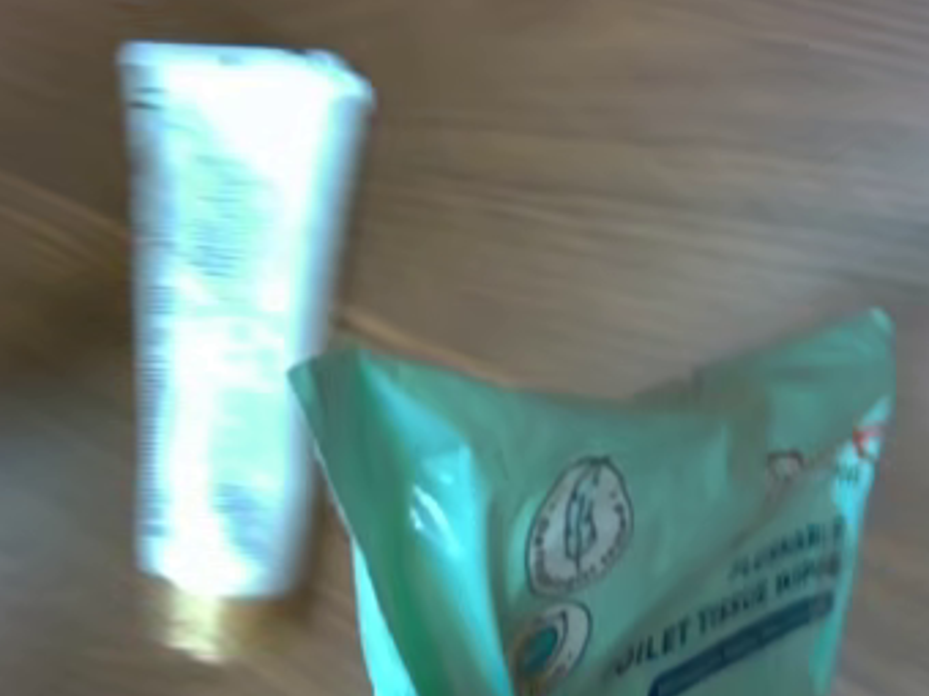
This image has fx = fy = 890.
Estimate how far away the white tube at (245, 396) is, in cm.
31.6
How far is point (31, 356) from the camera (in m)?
0.41
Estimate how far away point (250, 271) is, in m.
0.30
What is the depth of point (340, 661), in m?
0.34
